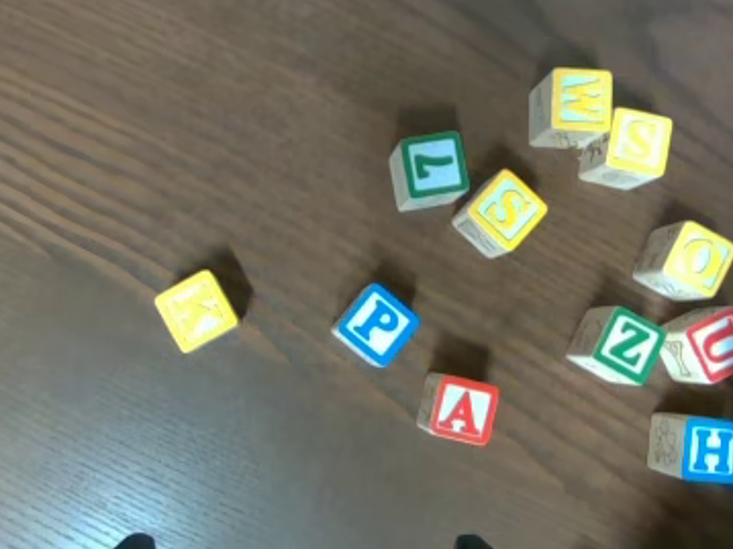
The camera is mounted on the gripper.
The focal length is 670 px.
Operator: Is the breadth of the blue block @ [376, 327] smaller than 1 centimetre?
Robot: No.
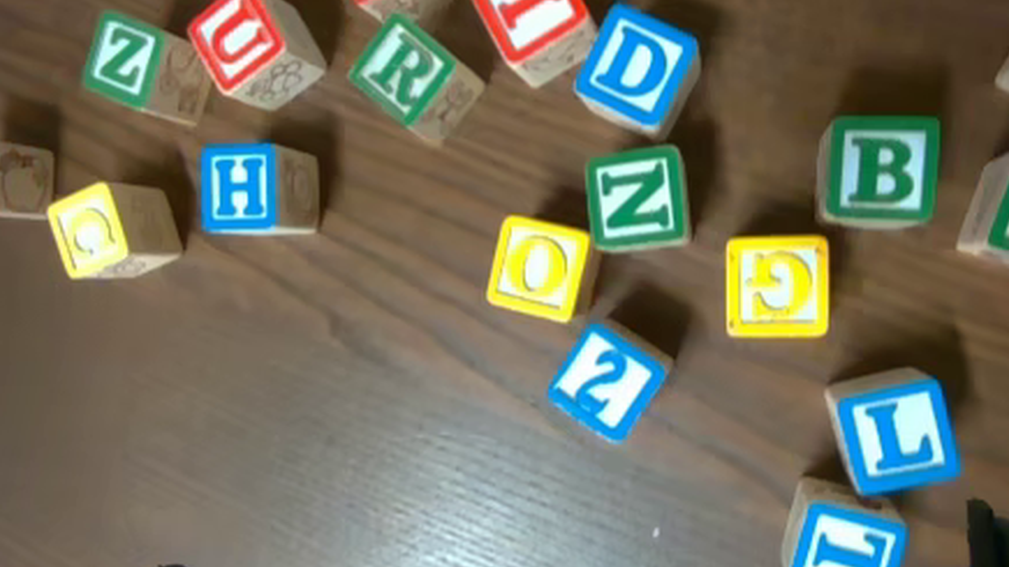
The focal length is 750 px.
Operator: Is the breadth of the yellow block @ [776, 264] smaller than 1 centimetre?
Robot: No.
